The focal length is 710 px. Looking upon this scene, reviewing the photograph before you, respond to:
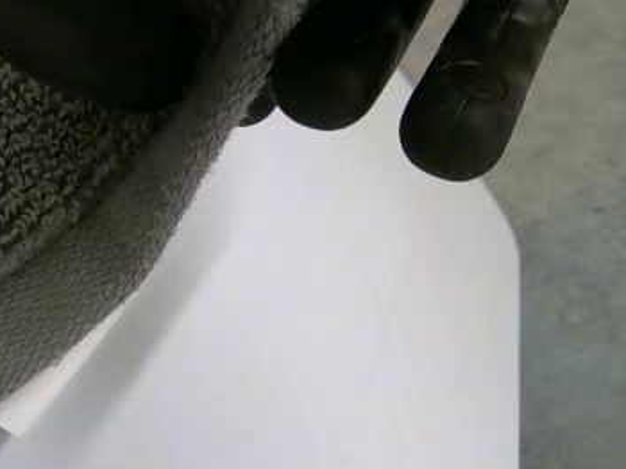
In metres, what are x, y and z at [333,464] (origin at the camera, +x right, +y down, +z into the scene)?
(0.007, 0.088, 0.280)

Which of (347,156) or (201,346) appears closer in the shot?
(201,346)

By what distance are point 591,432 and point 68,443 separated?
685 mm

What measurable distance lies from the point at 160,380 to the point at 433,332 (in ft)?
0.730

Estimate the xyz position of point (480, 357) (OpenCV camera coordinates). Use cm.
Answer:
(10.1, 7.4, 45.1)

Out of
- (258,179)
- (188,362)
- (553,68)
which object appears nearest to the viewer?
(188,362)

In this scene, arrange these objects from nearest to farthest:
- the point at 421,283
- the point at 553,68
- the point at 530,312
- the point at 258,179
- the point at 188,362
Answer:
the point at 188,362 → the point at 258,179 → the point at 421,283 → the point at 553,68 → the point at 530,312

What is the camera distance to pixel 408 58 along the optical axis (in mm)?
606

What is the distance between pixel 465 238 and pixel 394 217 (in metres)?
0.109

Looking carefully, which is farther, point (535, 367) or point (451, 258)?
point (535, 367)

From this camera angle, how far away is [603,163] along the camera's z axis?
2.034 feet

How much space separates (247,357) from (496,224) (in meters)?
0.400

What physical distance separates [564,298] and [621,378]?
103 mm

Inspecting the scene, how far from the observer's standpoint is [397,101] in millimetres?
564

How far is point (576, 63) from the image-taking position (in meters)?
0.583

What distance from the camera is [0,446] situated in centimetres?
17.1

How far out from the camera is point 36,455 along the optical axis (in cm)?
17.8

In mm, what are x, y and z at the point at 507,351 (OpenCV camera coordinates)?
(129, 78, 497)

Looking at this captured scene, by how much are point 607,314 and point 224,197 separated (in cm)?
50.4

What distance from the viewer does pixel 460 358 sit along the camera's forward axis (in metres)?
0.427

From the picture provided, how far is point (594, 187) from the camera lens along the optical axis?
63.2cm

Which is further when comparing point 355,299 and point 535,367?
point 535,367

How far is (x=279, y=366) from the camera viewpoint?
0.280 meters
